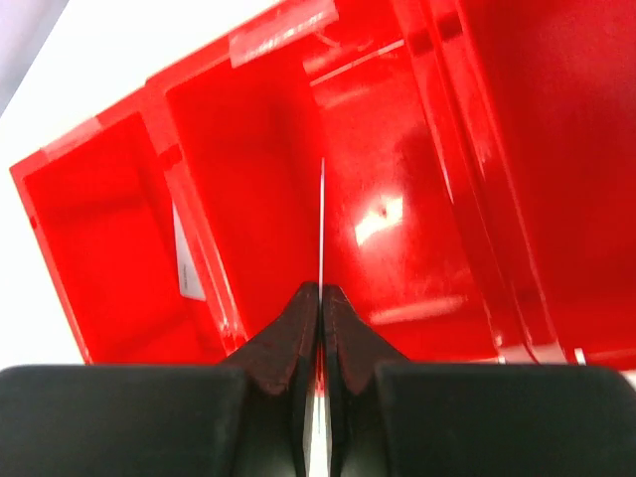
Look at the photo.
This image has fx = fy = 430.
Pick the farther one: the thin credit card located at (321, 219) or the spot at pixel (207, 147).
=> The thin credit card located at (321, 219)
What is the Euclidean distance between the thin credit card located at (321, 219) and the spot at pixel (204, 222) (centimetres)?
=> 7.3 centimeters
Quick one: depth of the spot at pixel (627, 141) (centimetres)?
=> 17.9 centimeters
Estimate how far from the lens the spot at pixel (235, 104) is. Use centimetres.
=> 19.4 centimeters
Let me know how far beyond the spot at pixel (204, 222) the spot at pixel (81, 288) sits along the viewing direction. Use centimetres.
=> 6.6 centimeters
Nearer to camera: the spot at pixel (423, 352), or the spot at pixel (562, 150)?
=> The spot at pixel (562, 150)
